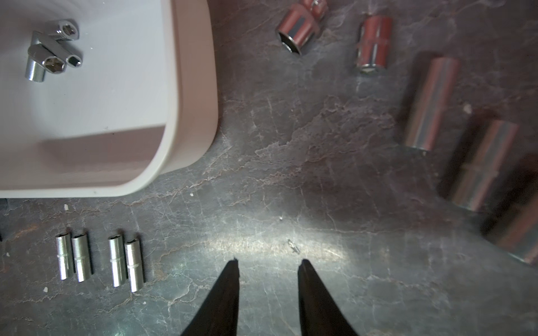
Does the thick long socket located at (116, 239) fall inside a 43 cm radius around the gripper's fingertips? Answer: Yes.
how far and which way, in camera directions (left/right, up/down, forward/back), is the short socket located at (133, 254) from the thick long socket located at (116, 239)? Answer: 2.1 cm right, 1.1 cm down, 0.6 cm back.
